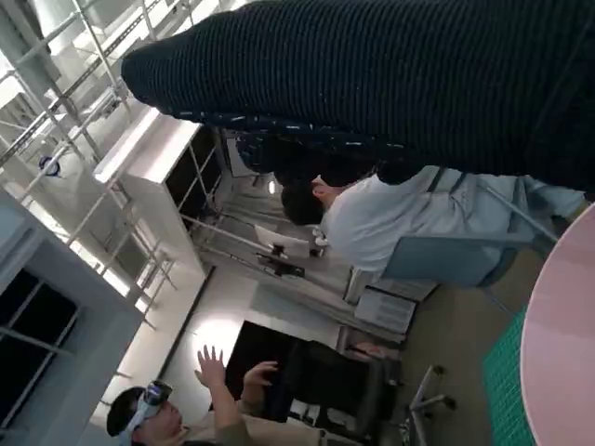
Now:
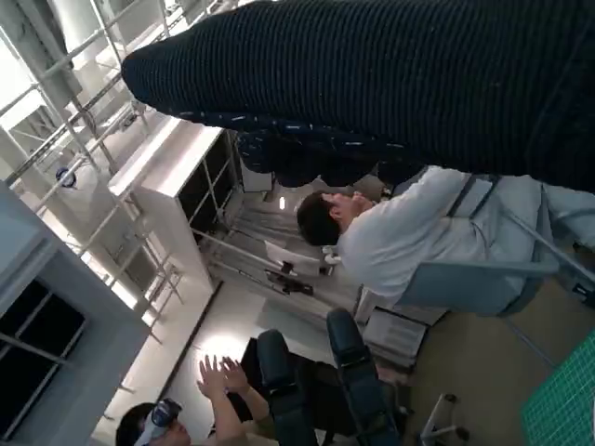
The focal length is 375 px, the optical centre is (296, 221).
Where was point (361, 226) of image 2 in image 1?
[343, 203]
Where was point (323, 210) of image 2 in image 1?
[306, 190]
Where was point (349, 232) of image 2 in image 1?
[332, 210]
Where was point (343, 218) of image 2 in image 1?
[326, 197]
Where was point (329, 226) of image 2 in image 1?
[313, 205]
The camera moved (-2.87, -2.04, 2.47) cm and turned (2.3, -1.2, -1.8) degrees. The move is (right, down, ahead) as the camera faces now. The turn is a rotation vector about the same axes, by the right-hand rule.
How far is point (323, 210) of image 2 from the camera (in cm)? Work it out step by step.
In image 1: (306, 190)
Lens distortion: small
Corrected for the turn = (306, 190) rotated by (-2.3, 1.2, 1.8) degrees = (315, 206)
Parallax in x = 315 - 323 = -8 px, too small to triangulate
Depth by eye ≈ 145.5 cm
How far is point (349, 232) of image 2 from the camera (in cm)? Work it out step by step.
In image 1: (332, 210)
Lens distortion: small
Corrected for the turn = (332, 210) rotated by (-2.3, 1.2, 1.8) degrees = (340, 226)
Parallax in x = 340 - 349 = -9 px, too small to triangulate
Depth by eye ≈ 137.3 cm
